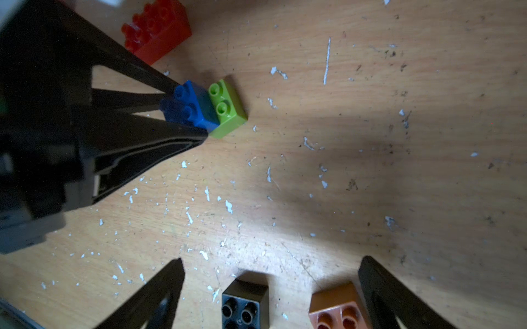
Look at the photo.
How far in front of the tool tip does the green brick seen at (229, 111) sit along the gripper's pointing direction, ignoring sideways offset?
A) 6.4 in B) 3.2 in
B) 3.2 in
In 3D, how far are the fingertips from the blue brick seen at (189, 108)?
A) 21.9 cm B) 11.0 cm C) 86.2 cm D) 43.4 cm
B) 11.0 cm
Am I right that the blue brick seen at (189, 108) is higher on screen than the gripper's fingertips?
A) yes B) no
A) yes
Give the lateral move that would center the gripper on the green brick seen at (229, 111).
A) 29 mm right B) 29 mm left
B) 29 mm left
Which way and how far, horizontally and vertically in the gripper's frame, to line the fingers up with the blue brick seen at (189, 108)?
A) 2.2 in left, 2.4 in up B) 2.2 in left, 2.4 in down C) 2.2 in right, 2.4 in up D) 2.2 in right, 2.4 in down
A) 2.2 in left, 2.4 in up
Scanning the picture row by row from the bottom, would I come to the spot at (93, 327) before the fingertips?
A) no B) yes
B) yes
